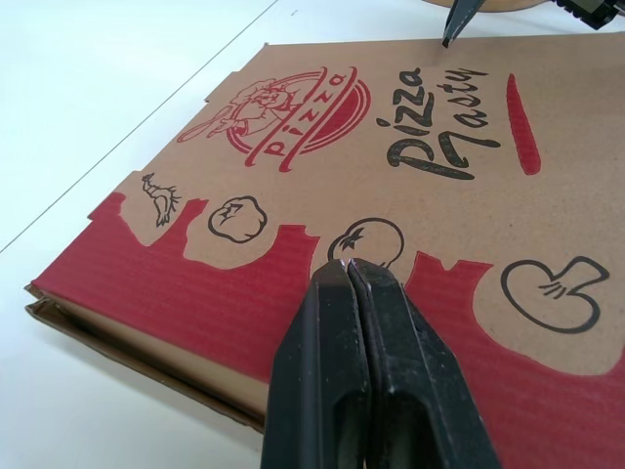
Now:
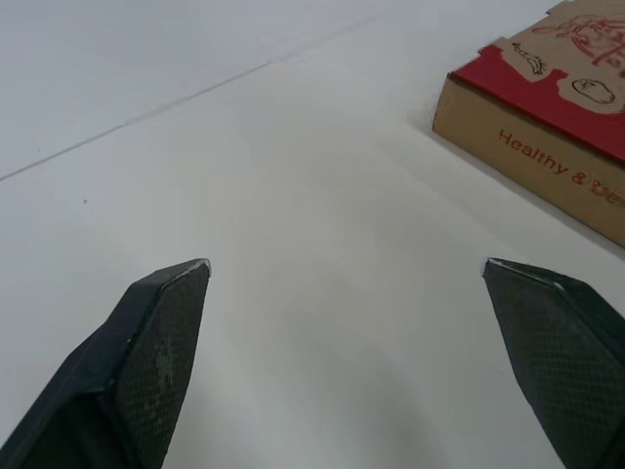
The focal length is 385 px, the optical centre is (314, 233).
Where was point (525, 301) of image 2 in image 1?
on the gripper
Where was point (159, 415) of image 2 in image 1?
on the gripper
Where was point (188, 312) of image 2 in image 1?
on the gripper
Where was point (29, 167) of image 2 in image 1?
out of view
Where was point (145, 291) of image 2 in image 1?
on the gripper
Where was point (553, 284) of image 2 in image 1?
on the gripper
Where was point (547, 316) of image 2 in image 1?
on the gripper
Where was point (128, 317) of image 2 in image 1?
on the gripper
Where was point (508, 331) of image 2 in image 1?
on the gripper
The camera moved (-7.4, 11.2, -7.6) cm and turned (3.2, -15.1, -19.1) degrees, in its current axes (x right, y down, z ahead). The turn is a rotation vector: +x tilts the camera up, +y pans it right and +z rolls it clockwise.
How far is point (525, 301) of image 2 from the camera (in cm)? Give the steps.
In image 1: it moves with the camera, so can't triangulate
Depth ≈ 8.0 cm
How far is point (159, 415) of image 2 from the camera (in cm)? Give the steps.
In image 1: it moves with the camera, so can't triangulate
Depth ≈ 6.7 cm
